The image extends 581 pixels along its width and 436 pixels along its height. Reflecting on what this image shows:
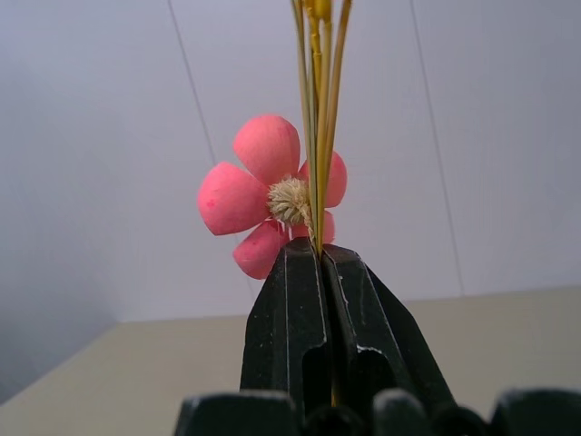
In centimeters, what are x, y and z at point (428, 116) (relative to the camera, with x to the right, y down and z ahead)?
(20.5, -14.6, 51.9)

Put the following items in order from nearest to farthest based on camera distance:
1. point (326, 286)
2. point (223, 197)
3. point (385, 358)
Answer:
point (385, 358) → point (326, 286) → point (223, 197)

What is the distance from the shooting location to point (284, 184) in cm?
10.9

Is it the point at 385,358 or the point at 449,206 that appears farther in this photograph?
the point at 449,206

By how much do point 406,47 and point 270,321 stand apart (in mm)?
530

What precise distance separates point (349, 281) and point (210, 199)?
4.8 cm

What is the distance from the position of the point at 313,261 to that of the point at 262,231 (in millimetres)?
34

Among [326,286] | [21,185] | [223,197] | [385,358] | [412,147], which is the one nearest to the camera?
[385,358]

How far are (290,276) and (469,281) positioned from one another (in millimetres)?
597

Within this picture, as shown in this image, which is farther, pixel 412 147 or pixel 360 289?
pixel 412 147

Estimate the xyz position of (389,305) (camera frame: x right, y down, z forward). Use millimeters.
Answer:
(19, 16, 68)

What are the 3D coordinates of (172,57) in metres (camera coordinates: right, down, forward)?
(-0.197, -0.276, 0.618)

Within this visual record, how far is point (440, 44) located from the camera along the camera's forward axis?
0.48m

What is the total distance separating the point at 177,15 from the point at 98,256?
53.1cm

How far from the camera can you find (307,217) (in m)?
0.11

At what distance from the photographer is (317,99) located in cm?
9.3

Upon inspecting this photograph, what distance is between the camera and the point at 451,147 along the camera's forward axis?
526mm

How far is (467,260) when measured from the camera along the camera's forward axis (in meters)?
0.57

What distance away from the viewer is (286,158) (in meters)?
0.11

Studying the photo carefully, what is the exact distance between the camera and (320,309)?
0.06 m

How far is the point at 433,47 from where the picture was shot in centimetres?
48.9

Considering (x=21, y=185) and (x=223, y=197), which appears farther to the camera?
(x=21, y=185)
